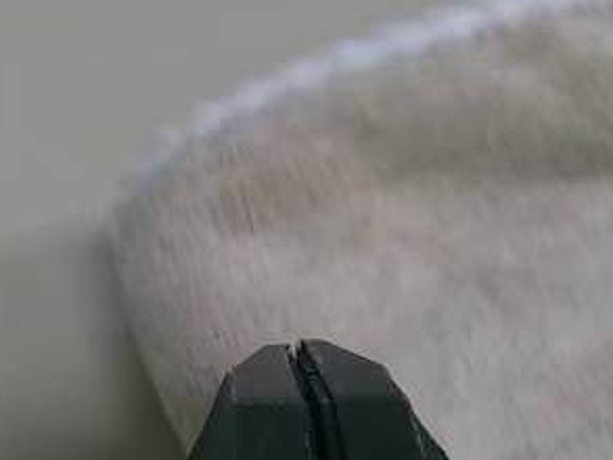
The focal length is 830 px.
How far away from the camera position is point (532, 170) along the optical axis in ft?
0.482

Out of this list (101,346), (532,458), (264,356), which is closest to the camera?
(264,356)

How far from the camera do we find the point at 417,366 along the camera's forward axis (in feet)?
0.414

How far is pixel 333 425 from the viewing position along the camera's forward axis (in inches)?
2.86

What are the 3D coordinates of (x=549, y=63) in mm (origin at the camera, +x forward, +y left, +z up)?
(142, -39, 27)

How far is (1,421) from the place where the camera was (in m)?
0.144

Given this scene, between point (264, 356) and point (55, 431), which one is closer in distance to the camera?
point (264, 356)

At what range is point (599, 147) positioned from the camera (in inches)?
5.86

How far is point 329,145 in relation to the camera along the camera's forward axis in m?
0.131

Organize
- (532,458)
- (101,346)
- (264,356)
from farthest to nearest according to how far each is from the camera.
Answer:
1. (101,346)
2. (532,458)
3. (264,356)

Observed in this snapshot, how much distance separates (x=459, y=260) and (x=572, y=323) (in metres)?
0.021

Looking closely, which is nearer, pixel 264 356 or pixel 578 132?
pixel 264 356

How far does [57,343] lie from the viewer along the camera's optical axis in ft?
0.528

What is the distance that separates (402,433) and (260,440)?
0.012m

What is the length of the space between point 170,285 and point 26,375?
0.169 feet

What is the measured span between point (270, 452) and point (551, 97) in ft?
0.312

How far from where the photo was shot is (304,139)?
13.0 centimetres

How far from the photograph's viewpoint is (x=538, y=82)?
142 millimetres

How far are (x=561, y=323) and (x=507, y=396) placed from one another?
0.061ft

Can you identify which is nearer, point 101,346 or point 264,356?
point 264,356

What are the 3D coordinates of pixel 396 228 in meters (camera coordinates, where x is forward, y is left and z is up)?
(0.138, -0.014, 0.000)

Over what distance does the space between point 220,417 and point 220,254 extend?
0.165 ft

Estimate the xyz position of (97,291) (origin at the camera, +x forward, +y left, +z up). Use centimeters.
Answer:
(17.4, 4.5, -1.3)
